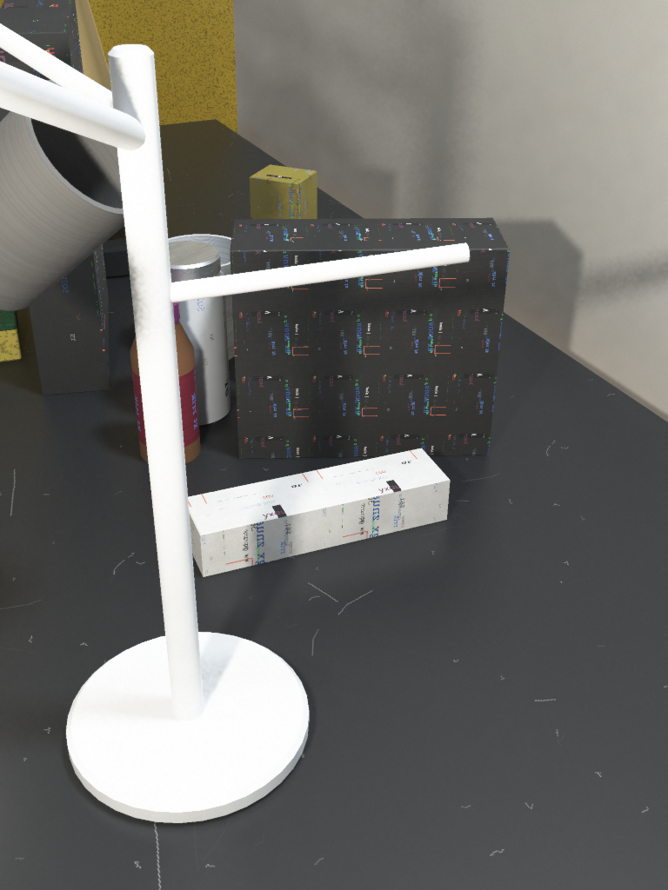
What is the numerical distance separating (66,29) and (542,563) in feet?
1.680

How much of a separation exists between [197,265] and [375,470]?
0.674ft

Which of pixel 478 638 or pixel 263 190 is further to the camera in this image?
pixel 263 190

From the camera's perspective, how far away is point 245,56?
1624mm

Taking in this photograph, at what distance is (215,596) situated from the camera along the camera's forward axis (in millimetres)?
666

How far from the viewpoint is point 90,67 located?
1027mm

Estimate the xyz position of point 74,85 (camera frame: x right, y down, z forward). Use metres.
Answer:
(-0.104, -0.144, 0.416)

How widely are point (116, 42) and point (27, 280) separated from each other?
2.516 m

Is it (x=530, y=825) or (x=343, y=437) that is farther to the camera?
(x=343, y=437)

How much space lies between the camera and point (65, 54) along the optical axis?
754 millimetres

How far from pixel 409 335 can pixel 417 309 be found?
21mm

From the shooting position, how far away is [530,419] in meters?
0.864

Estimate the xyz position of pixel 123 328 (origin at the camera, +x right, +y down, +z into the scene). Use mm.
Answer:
(-204, -114, 1008)

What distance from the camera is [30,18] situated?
2.595ft

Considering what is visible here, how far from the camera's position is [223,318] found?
813 mm

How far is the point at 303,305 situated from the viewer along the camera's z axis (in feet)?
2.431

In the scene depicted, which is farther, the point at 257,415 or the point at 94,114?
the point at 257,415

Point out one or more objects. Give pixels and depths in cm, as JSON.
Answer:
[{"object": "box", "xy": [316, 510], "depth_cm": 69.0}]
